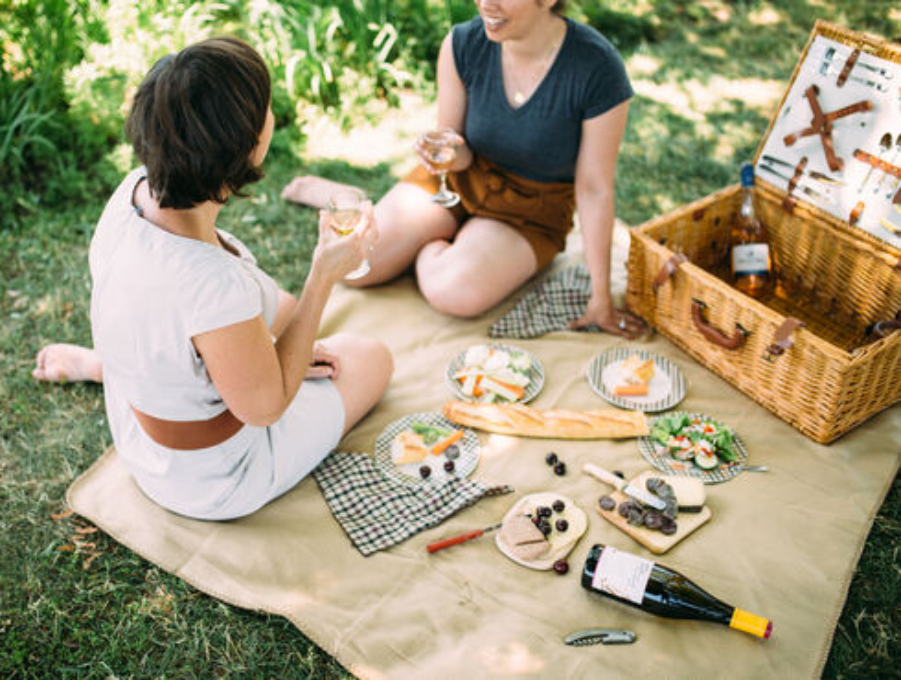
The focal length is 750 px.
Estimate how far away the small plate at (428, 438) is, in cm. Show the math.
Edge pixels: (374, 449), (481, 449)
True size across the line of sight ≈ 36.2 cm
Size in the image = 481 - 374 = 107 px
Depth = focal length × true size / size in the image = 750 × 36.2 / 107 = 253.7 cm
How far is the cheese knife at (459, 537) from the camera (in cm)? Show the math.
Edge pixels: (426, 549), (501, 524)
True size across the line of sight ≈ 23.7 cm
Size in the image = √((501 - 426)² + (549 - 524)²) = 79 px
Depth = focal length × true size / size in the image = 750 × 23.7 / 79 = 225.0 cm
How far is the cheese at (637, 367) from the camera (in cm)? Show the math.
Edge pixels: (620, 368), (654, 368)
True size across the line of sight ≈ 12.5 cm
Size in the image = 654 - 620 = 34 px
Depth = focal length × true size / size in the image = 750 × 12.5 / 34 = 275.7 cm
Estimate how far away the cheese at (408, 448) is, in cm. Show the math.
Edge pixels: (391, 450), (429, 450)
True size across the line of sight ≈ 12.7 cm
Size in the image = 429 - 391 = 38 px
Depth = focal length × true size / size in the image = 750 × 12.7 / 38 = 250.7 cm
